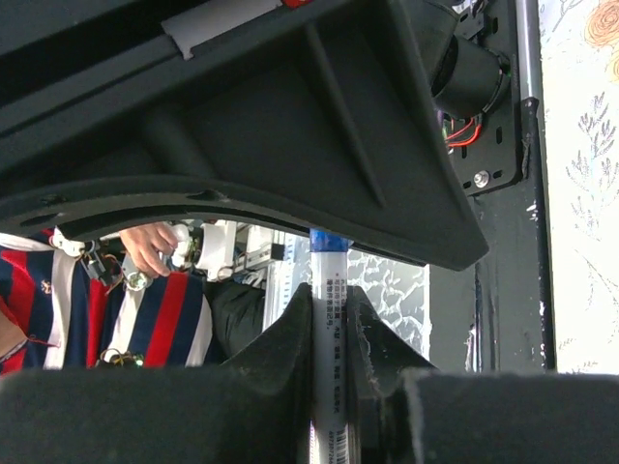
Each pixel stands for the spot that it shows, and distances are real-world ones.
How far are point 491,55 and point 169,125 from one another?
13.68 inches

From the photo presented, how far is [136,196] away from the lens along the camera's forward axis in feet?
0.293

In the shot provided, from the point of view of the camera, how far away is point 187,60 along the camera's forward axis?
0.086m

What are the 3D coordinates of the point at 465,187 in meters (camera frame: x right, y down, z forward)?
(0.145, -0.042, 0.380)

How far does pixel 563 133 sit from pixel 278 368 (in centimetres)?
32.3

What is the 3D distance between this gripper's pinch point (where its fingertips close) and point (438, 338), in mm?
273

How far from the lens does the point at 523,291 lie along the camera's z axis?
315mm

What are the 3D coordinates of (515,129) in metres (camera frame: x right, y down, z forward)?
(0.172, -0.086, 0.339)

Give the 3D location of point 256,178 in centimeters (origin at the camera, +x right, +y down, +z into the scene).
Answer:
(-1.3, -1.3, 10.3)

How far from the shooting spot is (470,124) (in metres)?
0.380

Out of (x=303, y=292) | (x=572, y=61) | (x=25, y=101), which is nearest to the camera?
(x=25, y=101)

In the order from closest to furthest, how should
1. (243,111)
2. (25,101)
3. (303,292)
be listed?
(25,101)
(243,111)
(303,292)

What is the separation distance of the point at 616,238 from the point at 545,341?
0.088 m

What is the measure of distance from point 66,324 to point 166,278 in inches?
9.02

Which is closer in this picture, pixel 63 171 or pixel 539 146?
pixel 63 171

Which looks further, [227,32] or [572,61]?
[572,61]

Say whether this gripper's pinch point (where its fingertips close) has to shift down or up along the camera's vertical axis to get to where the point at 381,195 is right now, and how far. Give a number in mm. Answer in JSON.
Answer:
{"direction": "up", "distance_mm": 30}

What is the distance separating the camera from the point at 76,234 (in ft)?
0.404

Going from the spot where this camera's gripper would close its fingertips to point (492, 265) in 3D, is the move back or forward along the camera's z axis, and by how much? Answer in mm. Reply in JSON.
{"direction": "forward", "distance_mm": 196}

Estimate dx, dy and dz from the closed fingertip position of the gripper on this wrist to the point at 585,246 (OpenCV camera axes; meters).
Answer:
(0.184, -0.010, 0.129)

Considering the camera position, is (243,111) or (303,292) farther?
(303,292)

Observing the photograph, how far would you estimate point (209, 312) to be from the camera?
1.029 m

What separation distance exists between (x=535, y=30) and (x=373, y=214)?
33.8 cm

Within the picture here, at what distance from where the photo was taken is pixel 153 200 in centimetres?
9.5

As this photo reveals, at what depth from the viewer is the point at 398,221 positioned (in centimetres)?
11.2

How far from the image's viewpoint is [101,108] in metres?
0.081

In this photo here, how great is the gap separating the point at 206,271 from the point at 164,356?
0.240 metres
